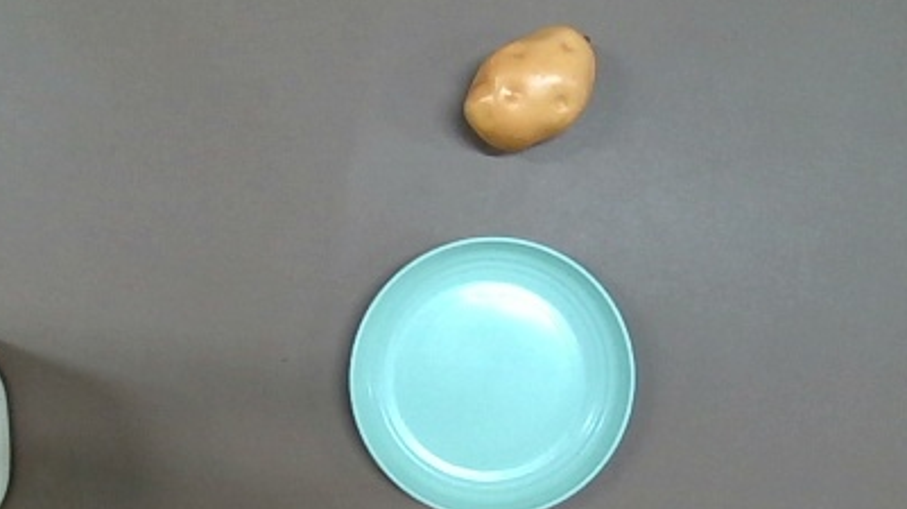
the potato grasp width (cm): 9.2
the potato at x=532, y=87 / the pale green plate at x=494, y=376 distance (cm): 19.8
